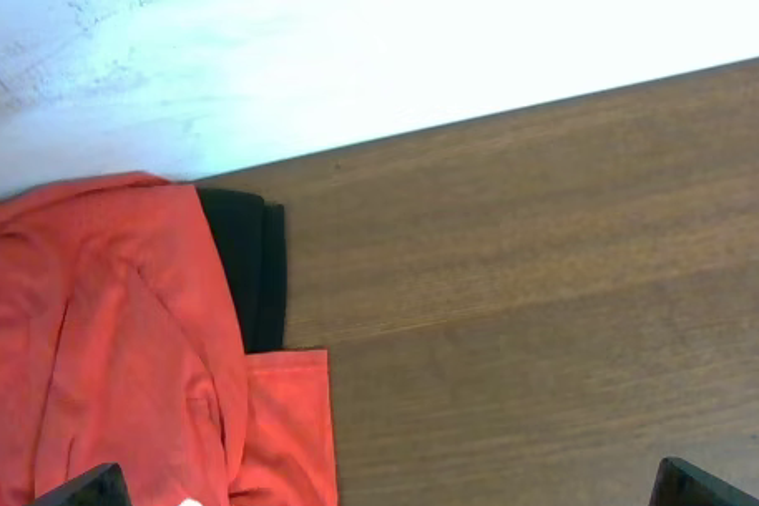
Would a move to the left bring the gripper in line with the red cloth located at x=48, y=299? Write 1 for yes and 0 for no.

1

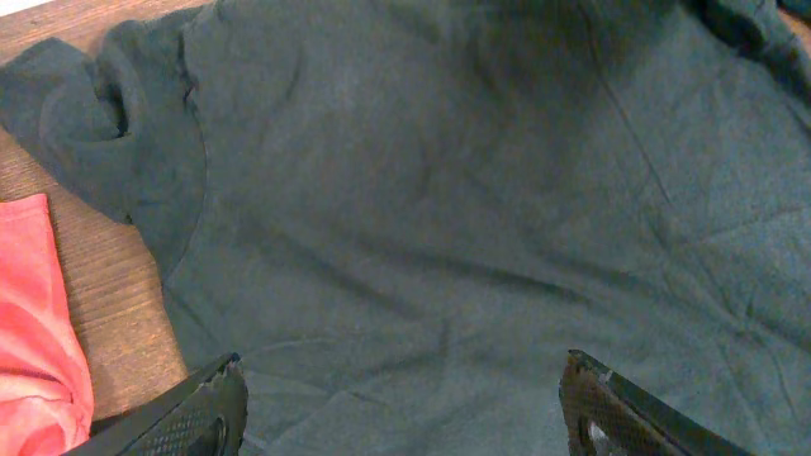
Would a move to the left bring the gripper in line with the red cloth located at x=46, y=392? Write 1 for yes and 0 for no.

1

